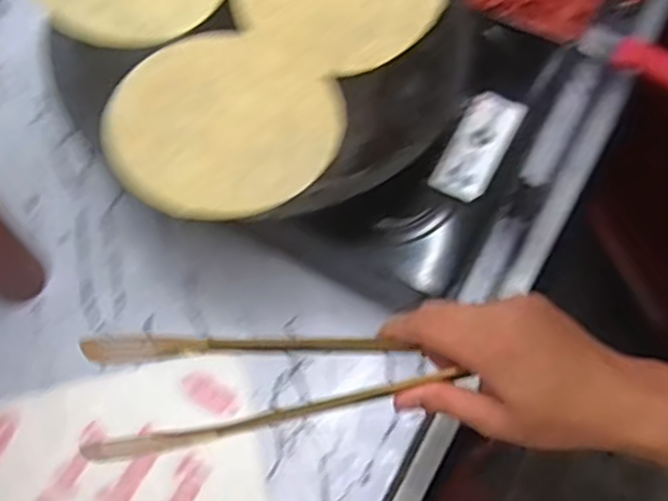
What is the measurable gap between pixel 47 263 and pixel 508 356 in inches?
17.19

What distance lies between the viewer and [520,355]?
0.376 m

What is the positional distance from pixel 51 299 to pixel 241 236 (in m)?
0.183

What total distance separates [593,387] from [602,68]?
17.04 inches

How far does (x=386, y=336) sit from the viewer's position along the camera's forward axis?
0.421 m

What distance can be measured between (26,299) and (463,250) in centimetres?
39.2

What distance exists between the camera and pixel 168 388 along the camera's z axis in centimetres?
56.5

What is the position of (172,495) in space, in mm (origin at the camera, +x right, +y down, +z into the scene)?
(-131, 199, 530)

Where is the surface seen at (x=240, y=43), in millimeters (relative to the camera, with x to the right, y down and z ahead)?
(-77, -166, 559)

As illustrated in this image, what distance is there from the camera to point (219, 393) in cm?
56.6

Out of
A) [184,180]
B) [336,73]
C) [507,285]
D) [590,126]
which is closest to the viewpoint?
[184,180]

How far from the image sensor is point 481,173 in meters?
0.554

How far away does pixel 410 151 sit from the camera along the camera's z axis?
0.530 metres

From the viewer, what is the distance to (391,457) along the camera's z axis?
555mm

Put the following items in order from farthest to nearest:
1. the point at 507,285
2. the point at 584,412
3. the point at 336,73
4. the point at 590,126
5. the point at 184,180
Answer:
the point at 590,126 > the point at 507,285 > the point at 336,73 > the point at 184,180 > the point at 584,412

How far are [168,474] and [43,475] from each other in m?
0.104

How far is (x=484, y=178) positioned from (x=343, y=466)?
0.849 feet

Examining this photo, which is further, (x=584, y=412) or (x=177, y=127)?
(x=177, y=127)

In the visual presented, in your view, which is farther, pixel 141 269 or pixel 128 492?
pixel 141 269

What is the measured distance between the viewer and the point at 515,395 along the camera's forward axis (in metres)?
0.376

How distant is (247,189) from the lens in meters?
0.493

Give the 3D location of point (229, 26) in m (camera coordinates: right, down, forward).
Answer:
(-0.088, -0.183, 0.568)
